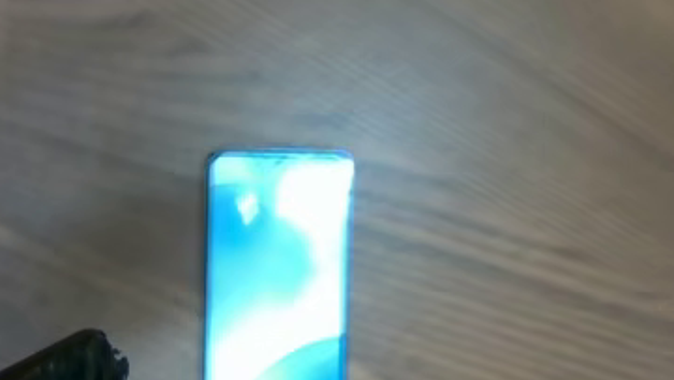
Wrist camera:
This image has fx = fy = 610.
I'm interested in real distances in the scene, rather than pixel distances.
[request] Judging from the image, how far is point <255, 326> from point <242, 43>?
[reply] It comes to 15.2 centimetres.
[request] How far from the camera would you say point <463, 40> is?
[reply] I'd estimate 36.4 centimetres.
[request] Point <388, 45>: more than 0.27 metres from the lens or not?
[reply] Yes.
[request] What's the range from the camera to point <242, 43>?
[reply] Estimated at 33.5 centimetres.
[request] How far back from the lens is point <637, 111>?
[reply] Roughly 39.6 centimetres.
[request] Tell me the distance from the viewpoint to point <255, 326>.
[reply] It's about 33.7 centimetres away.
